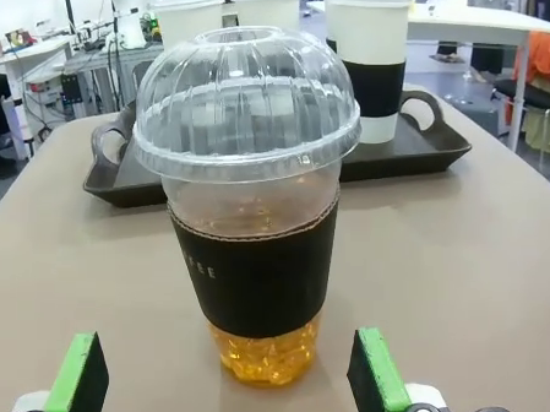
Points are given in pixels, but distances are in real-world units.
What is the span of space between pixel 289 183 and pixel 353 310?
0.514 ft

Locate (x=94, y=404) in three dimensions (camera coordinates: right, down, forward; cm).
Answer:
(-5.1, 5.7, 11.2)

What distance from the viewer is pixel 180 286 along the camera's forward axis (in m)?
0.31

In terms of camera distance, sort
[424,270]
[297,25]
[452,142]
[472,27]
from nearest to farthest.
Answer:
[424,270] < [452,142] < [297,25] < [472,27]

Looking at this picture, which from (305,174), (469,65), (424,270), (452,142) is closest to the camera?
(305,174)

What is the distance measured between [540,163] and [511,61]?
2.10 metres

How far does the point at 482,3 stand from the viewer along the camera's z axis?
11.437ft

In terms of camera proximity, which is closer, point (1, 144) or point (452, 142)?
point (452, 142)

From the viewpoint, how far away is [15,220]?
15.75 inches

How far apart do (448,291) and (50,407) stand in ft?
0.86

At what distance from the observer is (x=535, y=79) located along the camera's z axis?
7.974 feet

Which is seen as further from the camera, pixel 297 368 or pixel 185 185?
pixel 297 368

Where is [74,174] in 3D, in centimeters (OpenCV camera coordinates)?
(-23.3, -3.7, 48.0)

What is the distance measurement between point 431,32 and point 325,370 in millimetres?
1625

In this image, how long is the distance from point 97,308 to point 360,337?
225 mm

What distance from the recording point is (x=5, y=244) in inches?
14.19

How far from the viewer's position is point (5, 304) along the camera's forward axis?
0.956 ft

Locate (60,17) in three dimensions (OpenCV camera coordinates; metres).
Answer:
(-1.146, -1.040, 2.072)

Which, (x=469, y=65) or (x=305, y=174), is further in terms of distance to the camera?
(x=469, y=65)

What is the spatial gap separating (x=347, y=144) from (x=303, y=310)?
0.273 ft

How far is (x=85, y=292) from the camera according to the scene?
11.98 inches

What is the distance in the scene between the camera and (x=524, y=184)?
1.344 feet

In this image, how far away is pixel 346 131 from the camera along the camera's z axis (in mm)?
151
